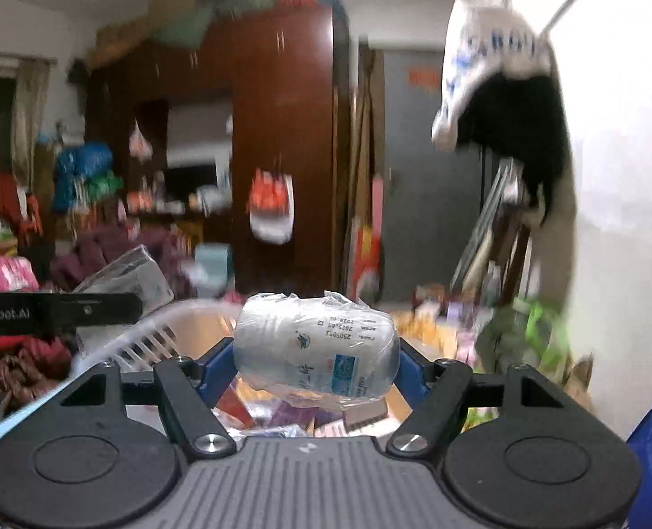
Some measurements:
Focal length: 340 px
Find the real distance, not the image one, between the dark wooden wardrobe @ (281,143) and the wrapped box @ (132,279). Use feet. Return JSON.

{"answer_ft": 7.5}

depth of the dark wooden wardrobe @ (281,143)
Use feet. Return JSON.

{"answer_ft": 7.5}

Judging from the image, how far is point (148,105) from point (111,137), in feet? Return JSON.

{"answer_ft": 1.6}

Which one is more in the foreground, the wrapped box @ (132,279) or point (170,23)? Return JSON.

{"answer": "wrapped box @ (132,279)"}

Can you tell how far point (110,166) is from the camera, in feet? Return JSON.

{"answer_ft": 8.7}

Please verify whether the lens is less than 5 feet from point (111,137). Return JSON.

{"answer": false}

